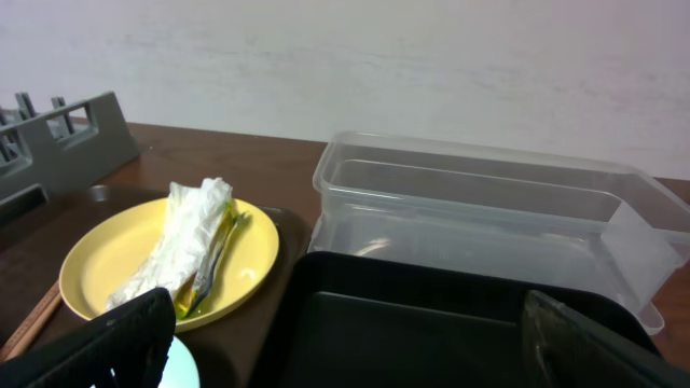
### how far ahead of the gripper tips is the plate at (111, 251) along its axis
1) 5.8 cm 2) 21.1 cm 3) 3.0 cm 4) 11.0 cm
2)

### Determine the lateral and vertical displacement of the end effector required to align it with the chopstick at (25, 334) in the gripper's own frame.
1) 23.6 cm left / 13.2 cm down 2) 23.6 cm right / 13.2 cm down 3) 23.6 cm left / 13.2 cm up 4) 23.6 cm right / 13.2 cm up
1)

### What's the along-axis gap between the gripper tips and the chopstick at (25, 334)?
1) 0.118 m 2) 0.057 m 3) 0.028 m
1)

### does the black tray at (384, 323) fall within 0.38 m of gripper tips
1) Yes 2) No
1)

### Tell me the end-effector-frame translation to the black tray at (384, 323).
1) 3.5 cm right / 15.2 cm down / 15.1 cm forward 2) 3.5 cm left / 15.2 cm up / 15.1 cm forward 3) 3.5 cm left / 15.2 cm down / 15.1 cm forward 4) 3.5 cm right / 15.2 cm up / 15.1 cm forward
1)

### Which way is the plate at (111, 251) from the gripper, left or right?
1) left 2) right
1)

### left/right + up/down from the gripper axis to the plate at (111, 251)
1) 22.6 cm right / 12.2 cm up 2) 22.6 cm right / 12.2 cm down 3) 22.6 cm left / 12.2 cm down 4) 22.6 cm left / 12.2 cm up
3)

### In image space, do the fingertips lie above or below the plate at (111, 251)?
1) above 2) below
2)

